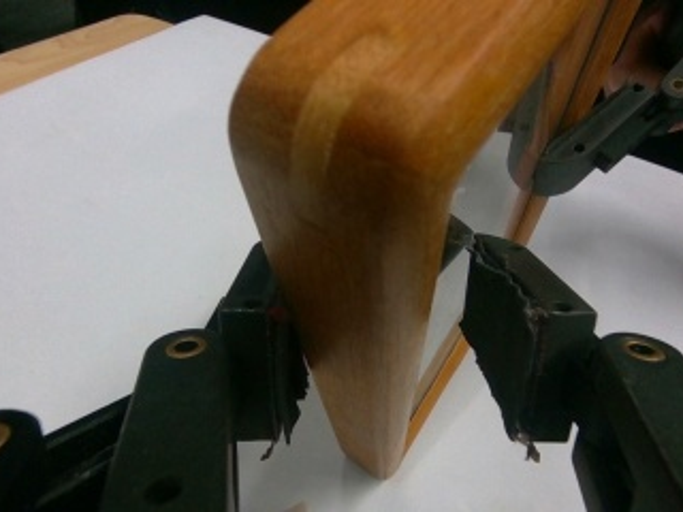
Q: How far does the camera sit from the surface at (65, 99)? Tell me briefly.
A: Roughly 0.32 metres from the viewpoint.
Q: depth check: the surface at (639, 184) beyond the surface at (385, 361)?
A: Yes
Q: Please tell me the depth of the surface at (504, 380) as seen from the camera. Tell me briefly.
A: Somewhere near 0.08 metres.
Q: Is the surface at (188, 393) further back in the scene than the surface at (124, 169)?
A: No
Q: How far would I have to move to get from the surface at (188, 393) to the surface at (639, 184) in a straight line? Tell me briefly.
A: About 0.42 metres, straight-line.
